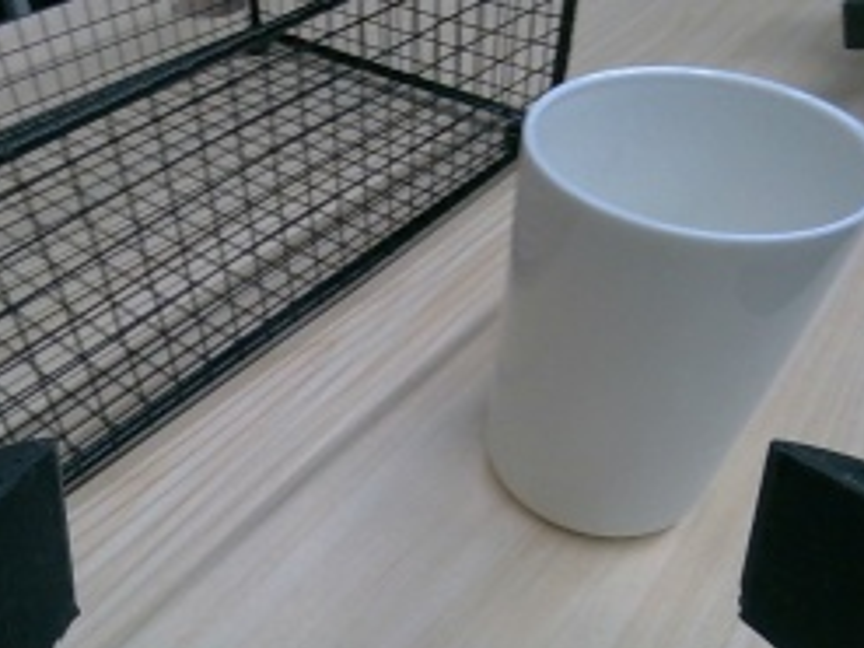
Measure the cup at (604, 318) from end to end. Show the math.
True span: about 11.5 cm
Edges: (502, 480), (757, 78)
Apparent span = sqrt((757 - 502)^2 + (480 - 78)^2) = 476 px
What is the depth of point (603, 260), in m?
0.145
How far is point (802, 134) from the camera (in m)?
0.169
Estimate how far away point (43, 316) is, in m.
0.277
